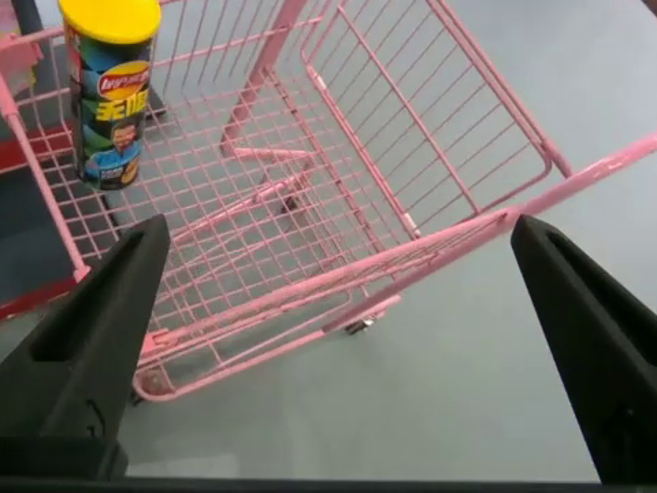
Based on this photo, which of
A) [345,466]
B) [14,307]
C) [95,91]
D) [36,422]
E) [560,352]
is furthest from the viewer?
[345,466]

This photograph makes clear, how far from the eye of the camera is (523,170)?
160.5 centimetres

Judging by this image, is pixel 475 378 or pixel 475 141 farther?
pixel 475 141

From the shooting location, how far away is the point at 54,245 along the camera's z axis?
87.5 centimetres

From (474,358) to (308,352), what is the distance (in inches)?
18.80

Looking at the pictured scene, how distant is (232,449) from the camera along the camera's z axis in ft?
3.206

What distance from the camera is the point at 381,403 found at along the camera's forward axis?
1.131 m

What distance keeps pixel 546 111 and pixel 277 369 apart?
141.4 cm

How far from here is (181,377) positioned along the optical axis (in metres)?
0.947

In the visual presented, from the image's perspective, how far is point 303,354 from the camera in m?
1.106

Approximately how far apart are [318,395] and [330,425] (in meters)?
0.074

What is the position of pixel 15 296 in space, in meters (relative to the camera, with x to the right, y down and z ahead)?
(-0.607, 0.097, 0.836)

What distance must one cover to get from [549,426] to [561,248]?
138.1cm

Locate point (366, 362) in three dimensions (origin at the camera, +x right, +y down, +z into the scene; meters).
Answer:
(0.091, 0.296, 1.155)

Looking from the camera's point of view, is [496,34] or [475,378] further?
[496,34]

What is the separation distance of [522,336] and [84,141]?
4.207 ft

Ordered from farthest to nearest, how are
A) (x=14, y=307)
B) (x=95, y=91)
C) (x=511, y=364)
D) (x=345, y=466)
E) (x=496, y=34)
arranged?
(x=496, y=34) → (x=511, y=364) → (x=345, y=466) → (x=14, y=307) → (x=95, y=91)

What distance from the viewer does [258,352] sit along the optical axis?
1.036 metres

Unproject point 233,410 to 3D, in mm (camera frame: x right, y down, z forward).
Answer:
(-218, 371, 1006)

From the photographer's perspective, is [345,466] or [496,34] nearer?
[345,466]

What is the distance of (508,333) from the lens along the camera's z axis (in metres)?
1.338

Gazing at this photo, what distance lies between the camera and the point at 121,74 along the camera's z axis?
1.125ft

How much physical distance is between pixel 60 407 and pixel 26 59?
0.445 m
